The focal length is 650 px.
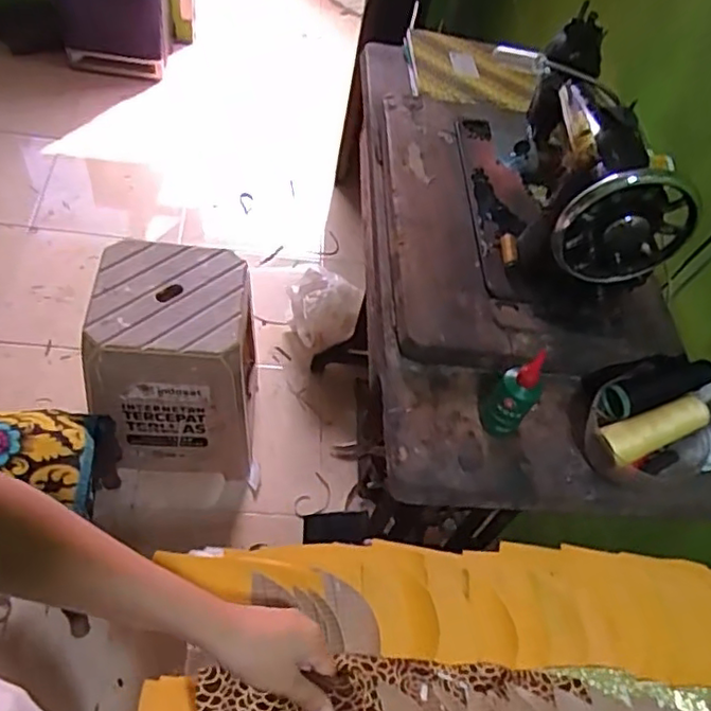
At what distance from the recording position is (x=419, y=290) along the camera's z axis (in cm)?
79.5

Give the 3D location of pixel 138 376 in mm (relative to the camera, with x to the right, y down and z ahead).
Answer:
(-392, 40, 1153)

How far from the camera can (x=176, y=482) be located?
1.425m

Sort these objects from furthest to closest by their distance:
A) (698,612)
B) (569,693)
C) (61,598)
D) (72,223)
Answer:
(72,223) → (698,612) → (569,693) → (61,598)

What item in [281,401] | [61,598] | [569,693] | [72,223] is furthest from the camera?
[72,223]

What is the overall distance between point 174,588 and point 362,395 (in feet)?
3.932

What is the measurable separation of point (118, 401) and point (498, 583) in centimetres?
86.6

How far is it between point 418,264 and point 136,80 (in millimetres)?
2060

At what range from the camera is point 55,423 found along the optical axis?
1.043 meters

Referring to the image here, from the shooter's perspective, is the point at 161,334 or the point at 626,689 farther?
the point at 161,334

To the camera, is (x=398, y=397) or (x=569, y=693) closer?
(x=569, y=693)

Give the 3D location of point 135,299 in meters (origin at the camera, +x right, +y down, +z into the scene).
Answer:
(-0.403, -0.100, 1.179)

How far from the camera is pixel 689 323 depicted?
0.903m

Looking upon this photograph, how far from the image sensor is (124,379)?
116.1 cm

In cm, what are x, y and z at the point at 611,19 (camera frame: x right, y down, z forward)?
(51.2, -66.9, 137.8)

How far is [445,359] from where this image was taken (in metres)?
0.746

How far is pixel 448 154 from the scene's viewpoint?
0.993 metres

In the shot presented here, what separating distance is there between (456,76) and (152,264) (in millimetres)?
634

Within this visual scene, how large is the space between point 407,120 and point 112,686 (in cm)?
109.6

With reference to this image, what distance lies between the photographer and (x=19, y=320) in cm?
160.0

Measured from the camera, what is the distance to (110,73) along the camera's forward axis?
242.5cm

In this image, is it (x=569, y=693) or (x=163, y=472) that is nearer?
(x=569, y=693)

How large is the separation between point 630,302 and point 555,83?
0.306 metres
